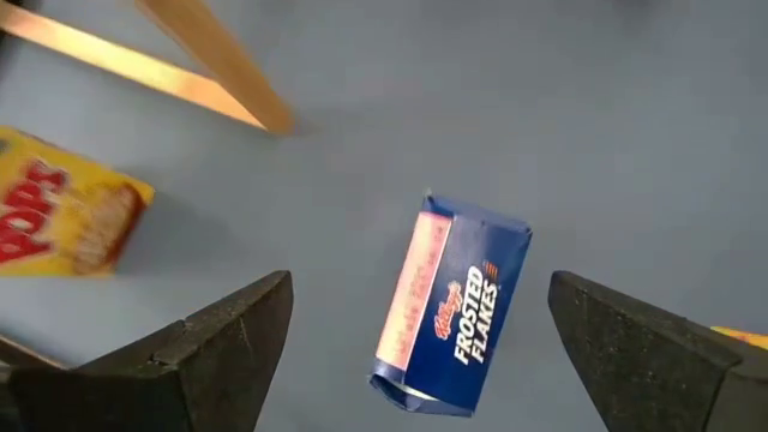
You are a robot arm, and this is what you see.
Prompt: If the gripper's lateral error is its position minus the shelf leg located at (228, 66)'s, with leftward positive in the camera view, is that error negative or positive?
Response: negative

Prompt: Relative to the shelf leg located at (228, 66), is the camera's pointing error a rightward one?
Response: yes

